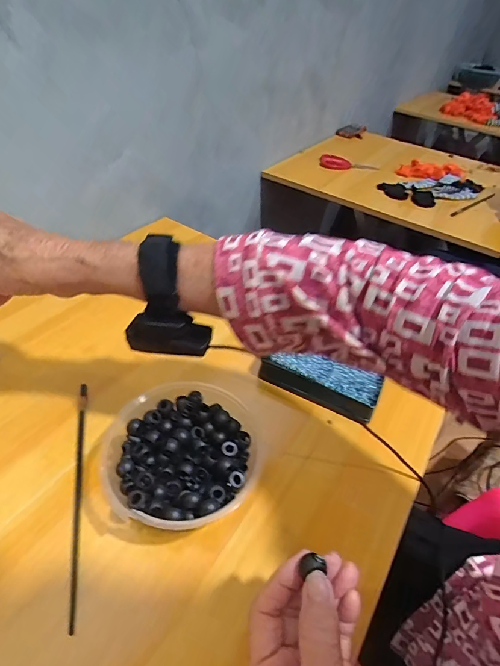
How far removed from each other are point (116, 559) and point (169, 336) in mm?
196

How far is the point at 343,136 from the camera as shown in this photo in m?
1.285

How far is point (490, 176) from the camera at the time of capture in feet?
3.679

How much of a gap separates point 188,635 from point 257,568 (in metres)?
0.071

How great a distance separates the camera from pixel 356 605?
244 mm

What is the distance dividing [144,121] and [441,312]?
61.1cm

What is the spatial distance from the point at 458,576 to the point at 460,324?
12.75 inches

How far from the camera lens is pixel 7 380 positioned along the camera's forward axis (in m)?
0.441

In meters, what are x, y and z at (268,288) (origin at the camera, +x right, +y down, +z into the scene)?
(0.014, -0.032, 0.268)

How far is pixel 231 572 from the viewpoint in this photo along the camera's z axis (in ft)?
1.054

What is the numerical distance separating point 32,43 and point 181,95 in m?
0.281

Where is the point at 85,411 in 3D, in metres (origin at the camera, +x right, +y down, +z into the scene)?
(-0.185, 0.088, 0.420)

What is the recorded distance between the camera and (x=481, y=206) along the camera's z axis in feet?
3.106

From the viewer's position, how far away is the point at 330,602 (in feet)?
0.723

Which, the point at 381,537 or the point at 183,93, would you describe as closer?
the point at 381,537

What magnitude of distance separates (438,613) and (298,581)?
23.5 centimetres

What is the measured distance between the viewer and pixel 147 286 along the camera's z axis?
28.6cm

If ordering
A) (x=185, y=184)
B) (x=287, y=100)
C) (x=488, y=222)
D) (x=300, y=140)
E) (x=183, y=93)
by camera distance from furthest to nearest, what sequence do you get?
(x=300, y=140) > (x=287, y=100) > (x=488, y=222) > (x=185, y=184) > (x=183, y=93)

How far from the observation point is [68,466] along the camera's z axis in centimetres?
37.3

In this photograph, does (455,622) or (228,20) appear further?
(228,20)

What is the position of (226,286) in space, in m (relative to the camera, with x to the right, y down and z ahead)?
(-0.018, -0.034, 0.276)

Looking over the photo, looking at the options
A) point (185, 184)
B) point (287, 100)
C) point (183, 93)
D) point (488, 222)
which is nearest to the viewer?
point (183, 93)

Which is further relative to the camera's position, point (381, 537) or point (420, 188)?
point (420, 188)
